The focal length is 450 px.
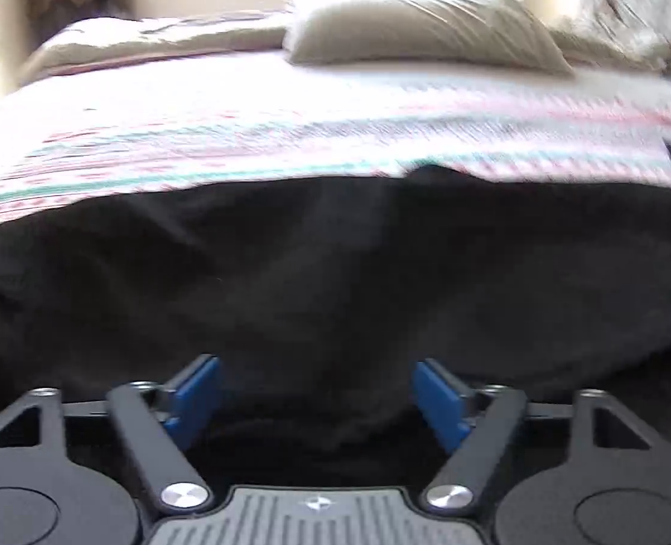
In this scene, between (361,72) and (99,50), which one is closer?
(361,72)

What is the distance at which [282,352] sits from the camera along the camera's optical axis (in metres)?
0.214

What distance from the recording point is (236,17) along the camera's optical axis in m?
1.139

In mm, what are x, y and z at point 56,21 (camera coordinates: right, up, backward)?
(-1278, 1157, -1536)

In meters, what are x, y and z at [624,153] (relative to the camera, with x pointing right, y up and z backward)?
(0.386, 0.155, -0.491)

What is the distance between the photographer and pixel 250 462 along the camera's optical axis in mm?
173

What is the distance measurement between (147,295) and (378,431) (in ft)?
0.471

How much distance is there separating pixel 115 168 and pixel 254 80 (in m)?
0.367

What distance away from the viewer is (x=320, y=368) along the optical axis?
0.681 feet

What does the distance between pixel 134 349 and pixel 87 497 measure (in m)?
0.171

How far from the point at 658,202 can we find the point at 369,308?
0.325 m

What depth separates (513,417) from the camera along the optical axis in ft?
0.279

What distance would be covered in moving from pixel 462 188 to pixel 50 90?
90.7 centimetres

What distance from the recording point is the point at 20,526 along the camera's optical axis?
0.044 metres

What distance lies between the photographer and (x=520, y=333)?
0.229 metres

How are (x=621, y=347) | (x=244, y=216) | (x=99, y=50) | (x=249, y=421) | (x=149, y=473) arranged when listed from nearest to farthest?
(x=149, y=473)
(x=249, y=421)
(x=621, y=347)
(x=244, y=216)
(x=99, y=50)

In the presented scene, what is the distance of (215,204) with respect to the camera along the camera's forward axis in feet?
0.922

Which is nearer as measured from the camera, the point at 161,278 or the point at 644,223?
the point at 161,278

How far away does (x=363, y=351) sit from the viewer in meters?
0.217

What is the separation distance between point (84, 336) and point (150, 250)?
67 millimetres

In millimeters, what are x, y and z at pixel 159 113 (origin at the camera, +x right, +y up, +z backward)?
(-247, 224, -571)

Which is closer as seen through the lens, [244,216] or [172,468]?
[172,468]

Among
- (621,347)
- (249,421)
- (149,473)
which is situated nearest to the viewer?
(149,473)
